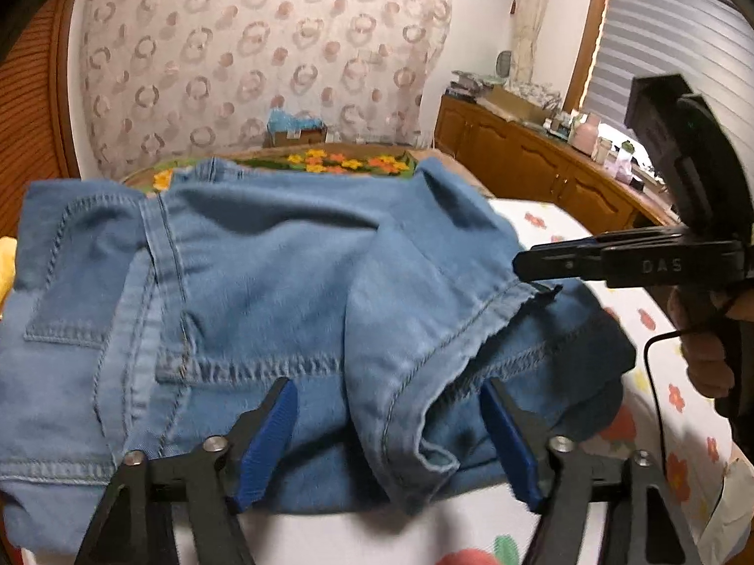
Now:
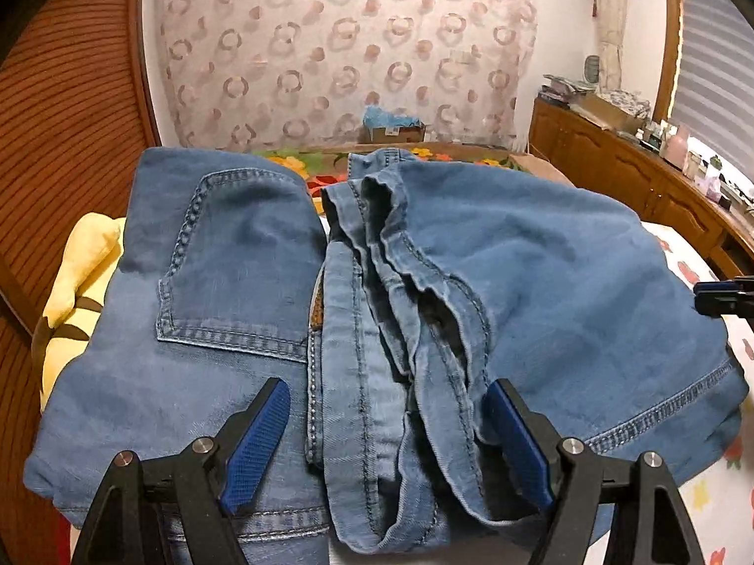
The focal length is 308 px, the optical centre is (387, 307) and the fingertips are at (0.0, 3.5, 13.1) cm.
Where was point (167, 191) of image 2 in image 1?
[43, 219]
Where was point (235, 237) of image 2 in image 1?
[87, 253]
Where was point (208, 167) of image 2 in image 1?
[69, 196]
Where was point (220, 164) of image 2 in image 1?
[78, 193]
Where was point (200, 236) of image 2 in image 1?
[64, 255]
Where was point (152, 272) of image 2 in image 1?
[34, 289]
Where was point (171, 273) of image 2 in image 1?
[45, 288]
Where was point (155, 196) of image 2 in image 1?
[34, 224]
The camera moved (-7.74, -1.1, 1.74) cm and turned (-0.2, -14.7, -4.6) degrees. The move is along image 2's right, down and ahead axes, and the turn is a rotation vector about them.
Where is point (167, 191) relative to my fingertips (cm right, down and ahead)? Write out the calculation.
In image 1: (43, 219)
Lens distortion: too large to triangulate
Depth by eye ≈ 15.1 cm
Right of the camera ≈ -14.3 cm
Down from the camera ≈ -7.6 cm
Offset = (right, down, depth) − fingertips = (-14.3, -7.6, 15.1) − (0.0, 3.5, 13.1) = (-14.3, -11.1, 2.0) cm
Is that point where the fingertips would close? no
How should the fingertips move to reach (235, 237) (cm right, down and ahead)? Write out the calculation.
In image 1: (87, 253)
Lens distortion: too large to triangulate
Depth by eye ≈ 16.6 cm
Right of the camera ≈ -9.2 cm
Down from the camera ≈ -4.3 cm
Offset = (right, down, depth) − fingertips = (-9.2, -4.3, 16.6) − (0.0, 3.5, 13.1) = (-9.2, -7.8, 3.5) cm
Is that point where the fingertips would close? no
